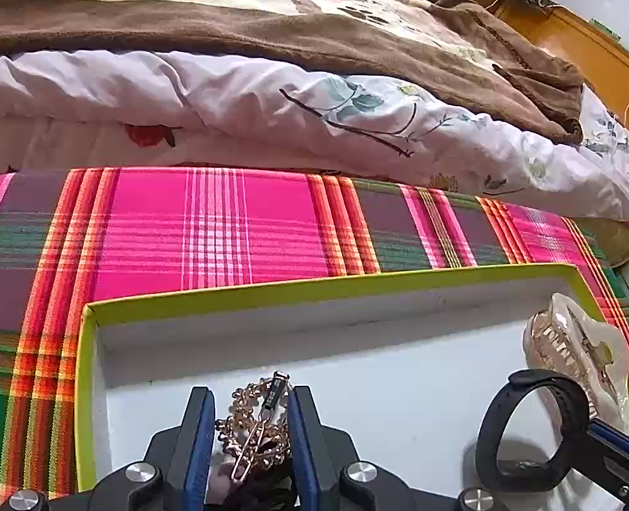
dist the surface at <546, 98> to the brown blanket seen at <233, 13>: 863 mm
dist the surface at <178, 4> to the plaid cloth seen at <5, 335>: 671 mm
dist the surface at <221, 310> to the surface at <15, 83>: 438 mm
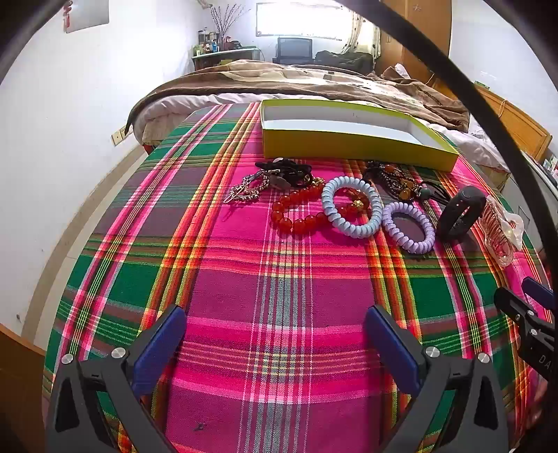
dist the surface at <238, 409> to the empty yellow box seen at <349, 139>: 247 mm
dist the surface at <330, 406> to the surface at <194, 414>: 69 mm
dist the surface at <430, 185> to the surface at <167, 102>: 792 mm
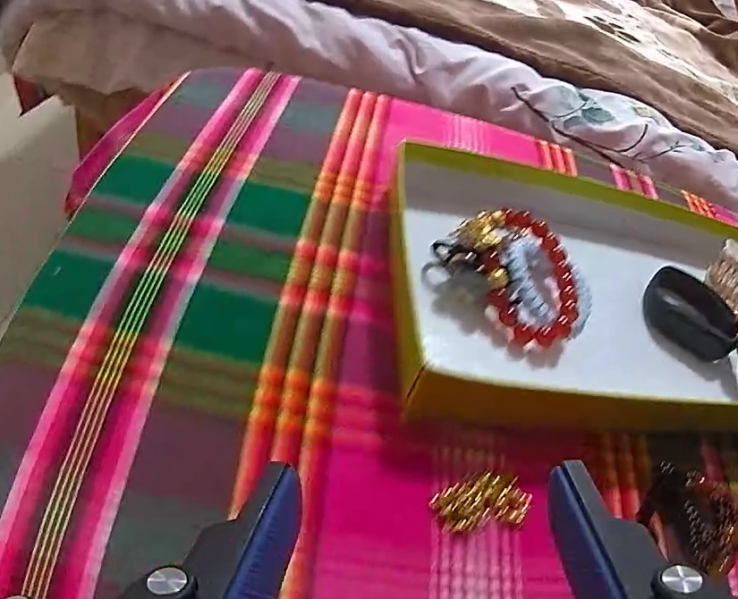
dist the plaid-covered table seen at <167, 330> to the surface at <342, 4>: 568 mm
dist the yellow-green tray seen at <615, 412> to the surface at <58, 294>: 238 mm
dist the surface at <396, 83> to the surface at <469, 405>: 509 mm
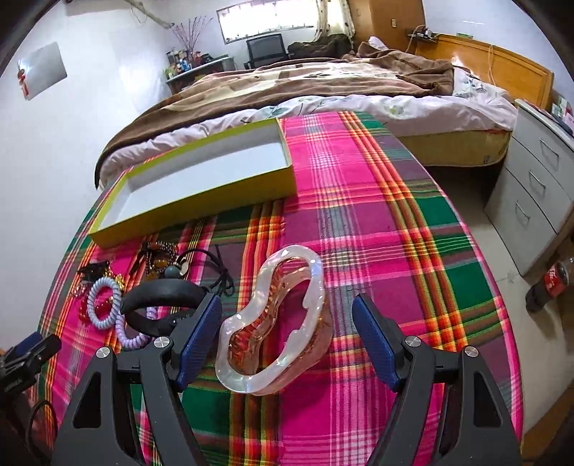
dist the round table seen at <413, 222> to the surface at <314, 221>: 88 mm
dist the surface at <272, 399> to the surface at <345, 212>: 158 mm
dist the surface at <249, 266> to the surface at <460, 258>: 173 mm
